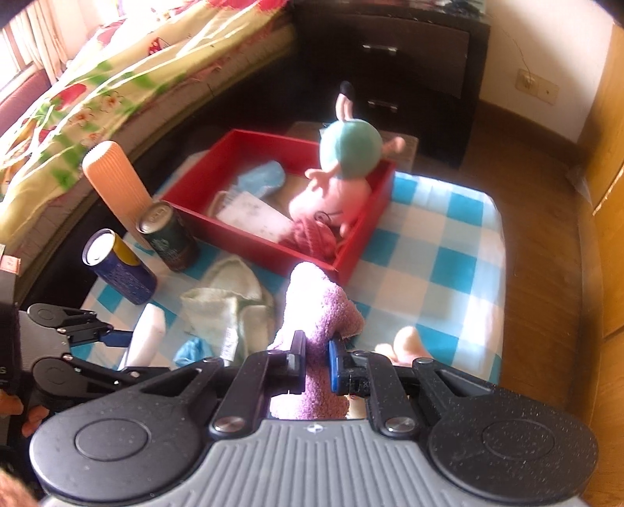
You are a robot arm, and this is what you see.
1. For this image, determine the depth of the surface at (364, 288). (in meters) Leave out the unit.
0.346
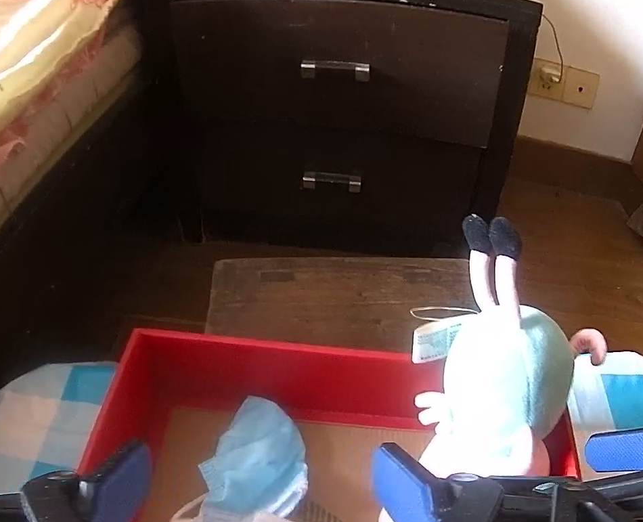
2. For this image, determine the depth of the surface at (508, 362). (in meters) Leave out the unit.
0.238
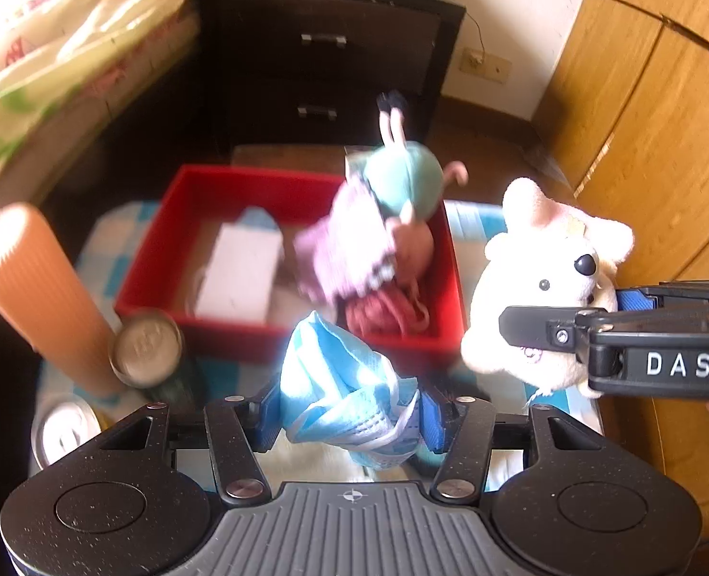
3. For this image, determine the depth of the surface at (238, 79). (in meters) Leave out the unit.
0.695
